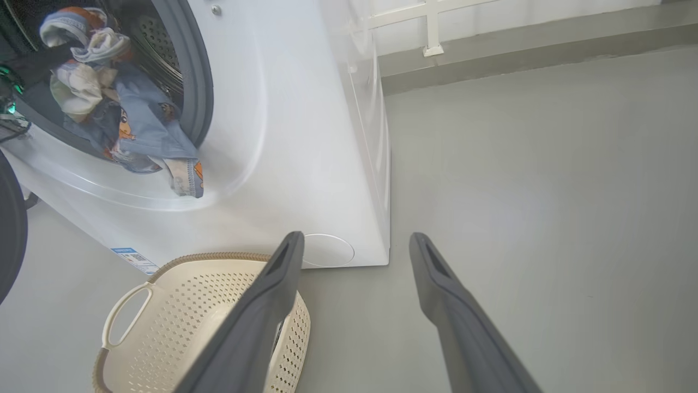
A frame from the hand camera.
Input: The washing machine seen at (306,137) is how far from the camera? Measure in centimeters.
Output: Estimated at 30.9 centimeters.
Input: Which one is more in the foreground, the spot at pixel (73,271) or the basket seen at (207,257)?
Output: The basket seen at (207,257), by the look of it.
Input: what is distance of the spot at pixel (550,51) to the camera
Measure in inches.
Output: It's about 33.1 inches away.
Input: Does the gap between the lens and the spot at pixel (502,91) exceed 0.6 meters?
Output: yes
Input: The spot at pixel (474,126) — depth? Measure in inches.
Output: Around 29.6 inches.
